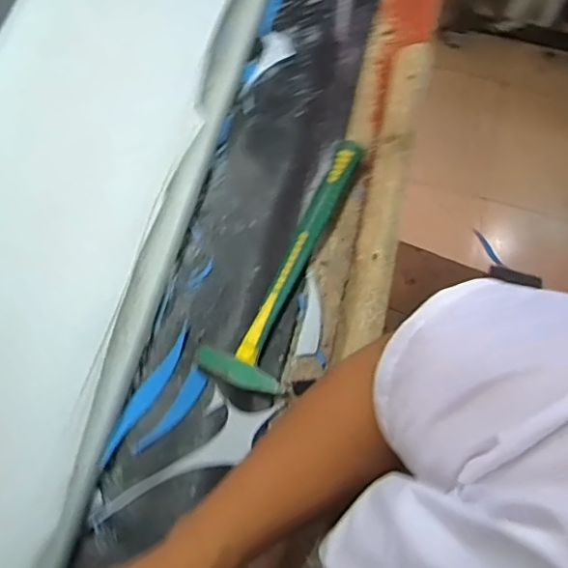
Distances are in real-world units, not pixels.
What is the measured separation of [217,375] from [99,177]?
31.6 centimetres

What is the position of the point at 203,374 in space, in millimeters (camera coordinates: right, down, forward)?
(-83, 93, 556)

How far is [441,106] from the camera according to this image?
1.894 m

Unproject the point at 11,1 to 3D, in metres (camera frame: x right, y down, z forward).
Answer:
(-0.323, -0.334, 0.641)

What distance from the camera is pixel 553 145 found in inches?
70.20

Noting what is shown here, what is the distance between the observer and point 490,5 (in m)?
2.018

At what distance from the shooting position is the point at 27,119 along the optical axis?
0.652 metres

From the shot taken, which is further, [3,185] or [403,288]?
[403,288]

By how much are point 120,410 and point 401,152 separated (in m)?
0.399

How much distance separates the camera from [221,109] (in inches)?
25.53

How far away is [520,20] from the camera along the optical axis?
206.8 centimetres

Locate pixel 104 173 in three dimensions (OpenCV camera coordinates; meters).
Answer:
(-0.227, -0.140, 0.686)

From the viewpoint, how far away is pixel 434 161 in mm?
2028

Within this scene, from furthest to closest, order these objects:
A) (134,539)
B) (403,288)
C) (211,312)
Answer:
(403,288), (211,312), (134,539)

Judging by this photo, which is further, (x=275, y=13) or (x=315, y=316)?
(x=275, y=13)

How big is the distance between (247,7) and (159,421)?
1.697 feet

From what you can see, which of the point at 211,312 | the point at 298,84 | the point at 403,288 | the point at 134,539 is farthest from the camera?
the point at 403,288

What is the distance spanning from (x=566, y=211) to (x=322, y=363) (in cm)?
172.0

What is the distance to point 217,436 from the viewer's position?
518 mm

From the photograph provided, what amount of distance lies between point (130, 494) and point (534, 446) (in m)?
0.404

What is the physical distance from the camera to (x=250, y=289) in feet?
1.893

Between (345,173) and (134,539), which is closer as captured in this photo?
(134,539)

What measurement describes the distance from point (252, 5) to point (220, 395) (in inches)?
19.48
